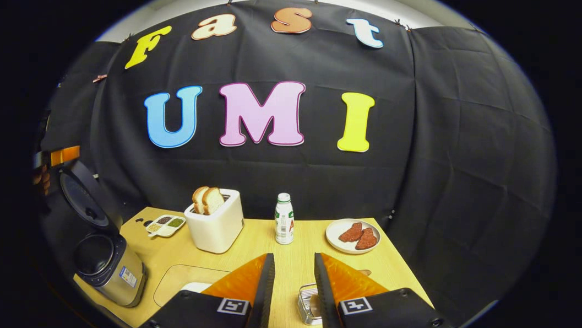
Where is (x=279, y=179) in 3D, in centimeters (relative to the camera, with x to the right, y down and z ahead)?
(-5.2, 8.1, 79.1)

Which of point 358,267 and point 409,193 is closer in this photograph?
point 358,267

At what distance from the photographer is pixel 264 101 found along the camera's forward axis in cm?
71.0

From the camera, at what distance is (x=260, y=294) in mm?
73

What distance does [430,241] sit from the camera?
62.8 centimetres

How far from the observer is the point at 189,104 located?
652 mm

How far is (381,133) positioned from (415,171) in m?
0.309

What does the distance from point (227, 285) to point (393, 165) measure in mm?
968

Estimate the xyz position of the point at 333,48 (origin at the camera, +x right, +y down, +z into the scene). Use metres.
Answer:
(0.206, -0.657, 0.676)

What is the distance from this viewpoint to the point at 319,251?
1.685 ft

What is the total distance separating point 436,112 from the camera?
0.658 m

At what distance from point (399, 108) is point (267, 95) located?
2.224 feet

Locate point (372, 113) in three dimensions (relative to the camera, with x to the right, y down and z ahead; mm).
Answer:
(395, -288, 767)

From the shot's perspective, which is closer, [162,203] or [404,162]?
[162,203]

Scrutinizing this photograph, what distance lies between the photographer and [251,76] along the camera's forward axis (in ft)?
2.219

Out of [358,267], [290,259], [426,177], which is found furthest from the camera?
[426,177]

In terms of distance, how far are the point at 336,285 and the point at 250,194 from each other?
74.8 centimetres

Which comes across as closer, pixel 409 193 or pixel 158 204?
pixel 158 204

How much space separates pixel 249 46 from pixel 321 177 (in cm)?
79.6

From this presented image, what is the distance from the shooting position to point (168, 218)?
598 mm

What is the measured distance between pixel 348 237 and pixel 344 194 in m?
0.315

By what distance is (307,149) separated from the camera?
2.543 feet

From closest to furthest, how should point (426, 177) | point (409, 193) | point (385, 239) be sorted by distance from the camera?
point (385, 239) < point (426, 177) < point (409, 193)
